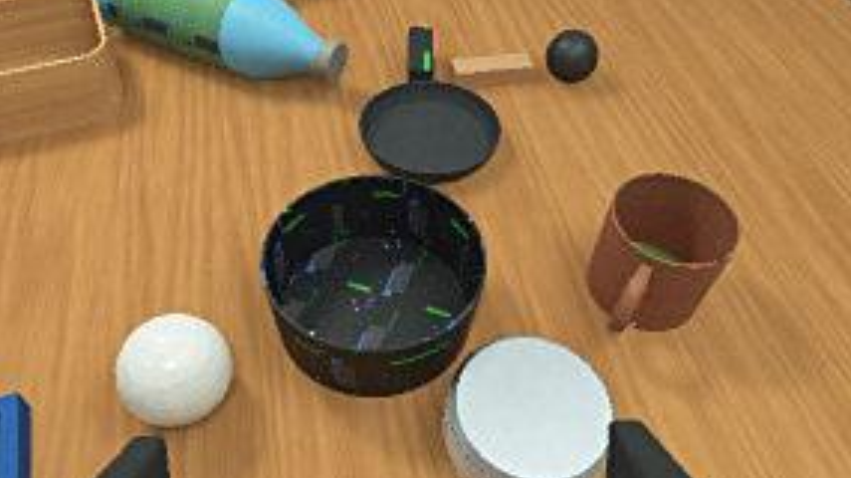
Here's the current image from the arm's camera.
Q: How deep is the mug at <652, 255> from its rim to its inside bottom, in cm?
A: approximately 6.2 centimetres
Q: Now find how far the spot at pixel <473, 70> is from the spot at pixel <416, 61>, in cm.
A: approximately 4.7 centimetres
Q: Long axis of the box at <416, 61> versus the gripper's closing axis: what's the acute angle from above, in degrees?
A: approximately 88 deg
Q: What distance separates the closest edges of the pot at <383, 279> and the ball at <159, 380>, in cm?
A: approximately 2.8 centimetres
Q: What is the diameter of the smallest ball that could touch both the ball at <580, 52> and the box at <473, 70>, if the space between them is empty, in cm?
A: approximately 1.1 centimetres
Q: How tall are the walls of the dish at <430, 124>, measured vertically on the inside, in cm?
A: approximately 1.5 centimetres
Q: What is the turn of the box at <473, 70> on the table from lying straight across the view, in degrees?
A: approximately 12 deg
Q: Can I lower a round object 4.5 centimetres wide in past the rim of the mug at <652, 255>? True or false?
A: true
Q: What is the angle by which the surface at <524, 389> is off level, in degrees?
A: approximately 0 deg
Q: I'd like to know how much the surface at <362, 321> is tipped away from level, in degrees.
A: approximately 0 deg
